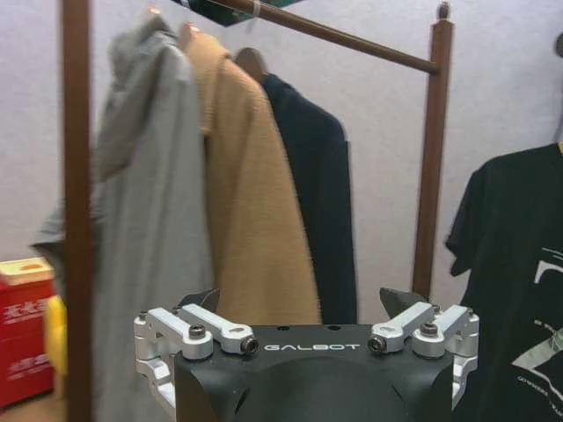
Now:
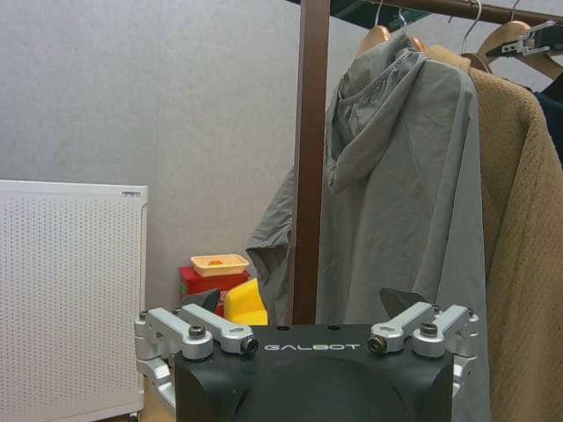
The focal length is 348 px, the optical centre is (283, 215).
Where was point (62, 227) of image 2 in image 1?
out of view
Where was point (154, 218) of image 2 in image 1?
out of view
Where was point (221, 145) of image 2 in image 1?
out of view
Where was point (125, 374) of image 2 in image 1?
out of view
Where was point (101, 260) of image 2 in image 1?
out of view
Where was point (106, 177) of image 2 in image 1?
out of view
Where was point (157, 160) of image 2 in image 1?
out of view
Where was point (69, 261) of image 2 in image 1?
out of view
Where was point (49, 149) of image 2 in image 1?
out of view
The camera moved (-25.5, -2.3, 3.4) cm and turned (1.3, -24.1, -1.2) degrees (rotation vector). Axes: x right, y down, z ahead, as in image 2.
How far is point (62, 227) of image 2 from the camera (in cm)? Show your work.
In image 1: out of view, so can't triangulate
Estimated depth ≈ 109.9 cm
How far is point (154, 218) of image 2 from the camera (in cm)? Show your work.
In image 1: out of view, so can't triangulate
Estimated depth ≈ 176.9 cm
